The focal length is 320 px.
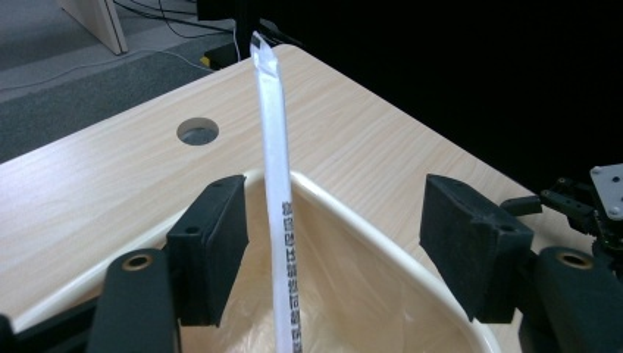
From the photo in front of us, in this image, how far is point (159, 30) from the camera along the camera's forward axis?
65.23 inches

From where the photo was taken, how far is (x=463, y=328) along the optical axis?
14.8cm

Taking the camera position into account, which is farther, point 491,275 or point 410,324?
point 410,324

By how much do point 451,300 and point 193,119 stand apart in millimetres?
358

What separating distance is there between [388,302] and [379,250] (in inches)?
1.76

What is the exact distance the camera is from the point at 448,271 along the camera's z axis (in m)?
0.09

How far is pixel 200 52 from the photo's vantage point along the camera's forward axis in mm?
1588

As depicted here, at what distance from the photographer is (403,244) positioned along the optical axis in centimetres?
33.8

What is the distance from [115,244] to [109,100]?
1257 mm

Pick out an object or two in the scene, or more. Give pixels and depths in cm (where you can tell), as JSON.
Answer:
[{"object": "stick", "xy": [276, 214]}, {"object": "thin plastic liner", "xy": [353, 309], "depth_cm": 22.5}]

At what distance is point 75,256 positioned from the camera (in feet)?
0.91

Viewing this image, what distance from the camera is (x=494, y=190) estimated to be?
0.41 m

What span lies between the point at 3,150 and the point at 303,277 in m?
1.34

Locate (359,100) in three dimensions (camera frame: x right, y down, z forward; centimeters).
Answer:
(7.1, -11.3, 47.5)

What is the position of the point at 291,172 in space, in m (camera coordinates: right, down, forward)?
(-0.011, -0.002, 0.181)

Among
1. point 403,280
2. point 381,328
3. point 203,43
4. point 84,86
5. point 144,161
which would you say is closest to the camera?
point 403,280

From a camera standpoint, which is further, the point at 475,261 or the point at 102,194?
the point at 102,194

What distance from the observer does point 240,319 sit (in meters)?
0.26
